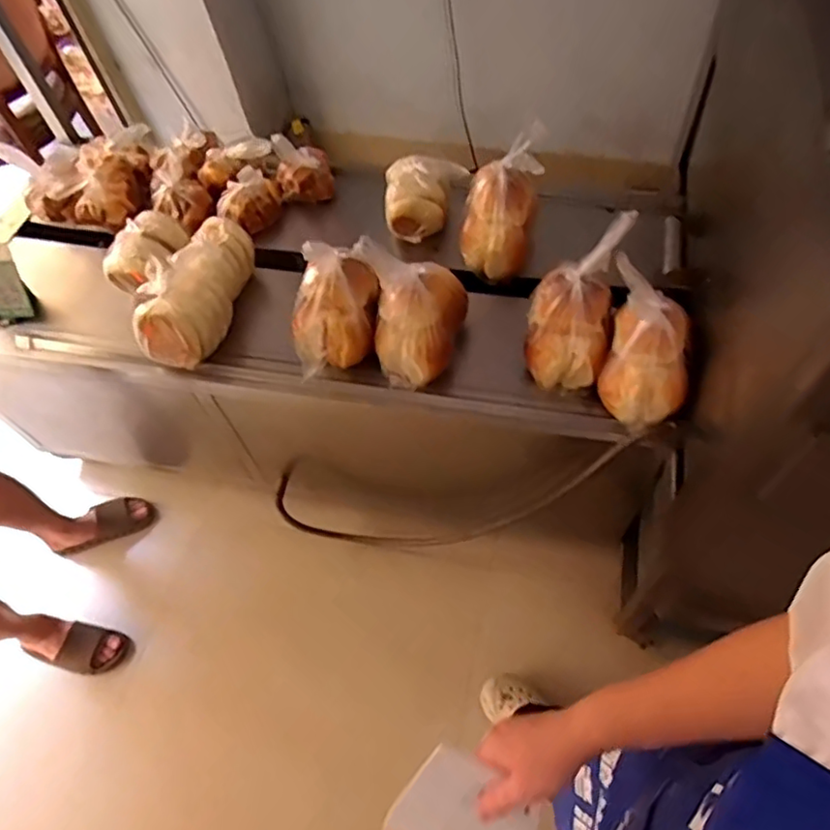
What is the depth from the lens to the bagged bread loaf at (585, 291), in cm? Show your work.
Edge pixels: (620, 212), (579, 390)
True size across the line of sight ~ 31.8 cm
Apparent size = sqrt((620 - 579)**2 + (390 - 212)**2) = 183 px
Focal length ~ 590 px
Distance from the camera = focal length * true size / apparent size = 590 * 31.8 / 183 = 102.5 cm
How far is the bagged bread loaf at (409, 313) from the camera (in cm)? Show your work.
Edge pixels: (376, 241), (413, 390)
True size across the line of sight ~ 27.2 cm
Apparent size = sqrt((413 - 376)**2 + (390 - 241)**2) = 154 px
Distance from the camera = focal length * true size / apparent size = 590 * 27.2 / 154 = 104.2 cm
